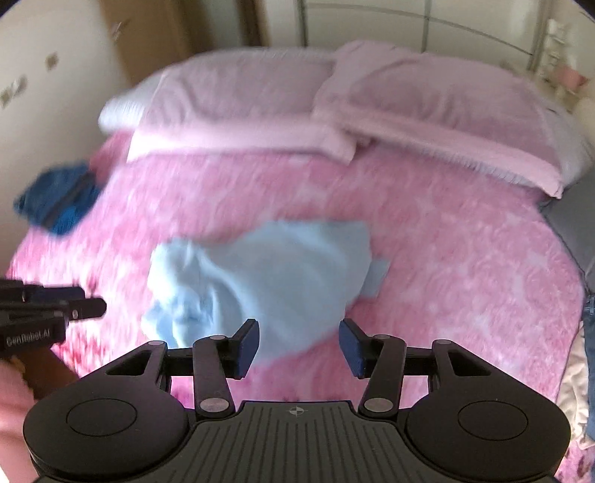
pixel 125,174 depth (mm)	723
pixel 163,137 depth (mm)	704
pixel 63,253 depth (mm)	562
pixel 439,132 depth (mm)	539
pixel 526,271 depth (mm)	436
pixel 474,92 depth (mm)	509
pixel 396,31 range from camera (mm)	1215
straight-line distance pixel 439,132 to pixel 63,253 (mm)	988
